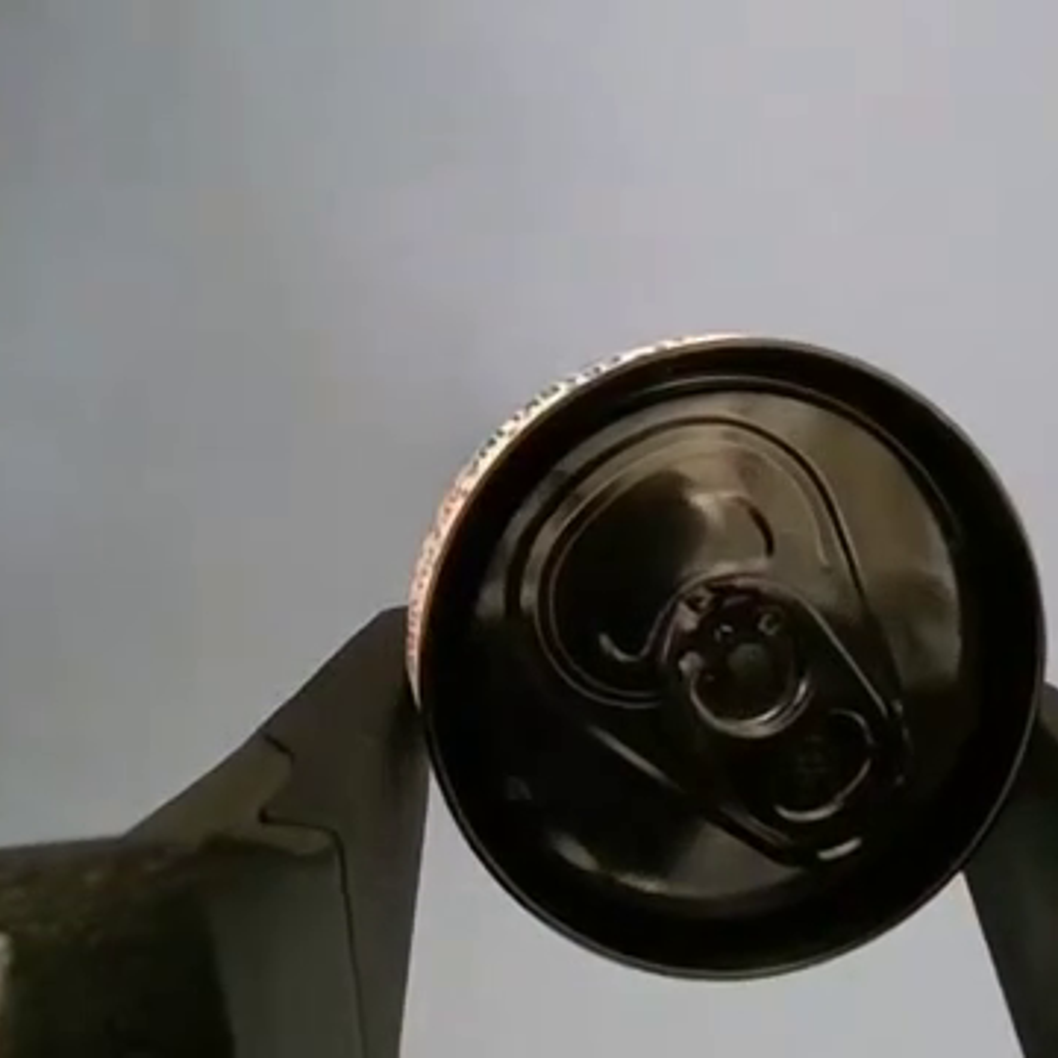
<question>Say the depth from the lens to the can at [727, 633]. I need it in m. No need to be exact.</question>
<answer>approx. 0.09m</answer>
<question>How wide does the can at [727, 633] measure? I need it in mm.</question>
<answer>approx. 59mm</answer>
